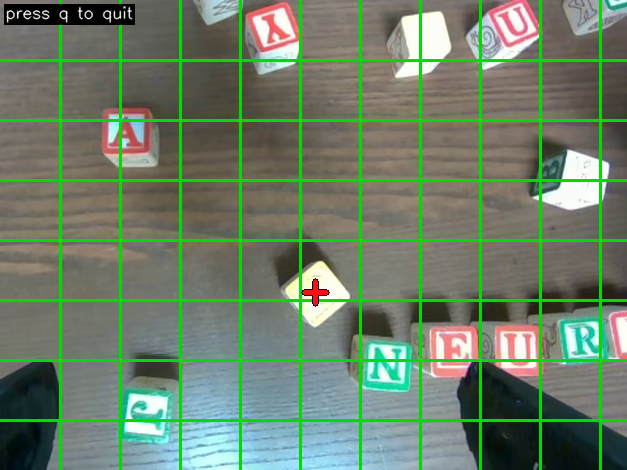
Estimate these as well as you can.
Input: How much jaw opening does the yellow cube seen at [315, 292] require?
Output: 3.2 cm
